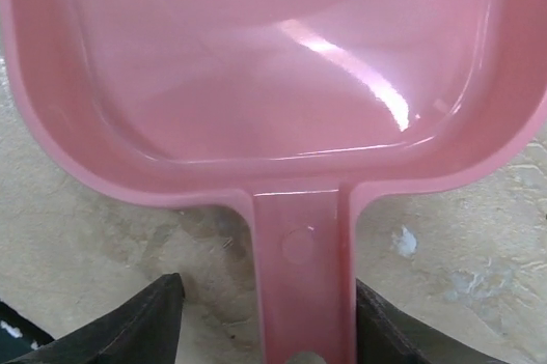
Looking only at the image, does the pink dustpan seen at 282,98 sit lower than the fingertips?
No.
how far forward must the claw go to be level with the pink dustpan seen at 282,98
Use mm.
~41mm.
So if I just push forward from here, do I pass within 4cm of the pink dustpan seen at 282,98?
No.
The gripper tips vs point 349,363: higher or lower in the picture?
Higher.
